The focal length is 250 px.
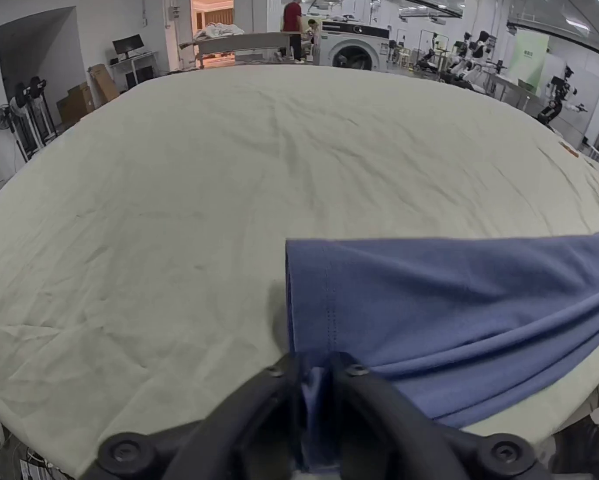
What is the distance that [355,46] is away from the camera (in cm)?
160.5

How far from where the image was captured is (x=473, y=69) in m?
3.234

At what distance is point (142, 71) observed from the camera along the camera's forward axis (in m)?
3.889

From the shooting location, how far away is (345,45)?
1.562 metres

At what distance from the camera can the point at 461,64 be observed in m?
3.728

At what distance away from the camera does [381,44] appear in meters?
1.527

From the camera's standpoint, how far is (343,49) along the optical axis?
160.8cm
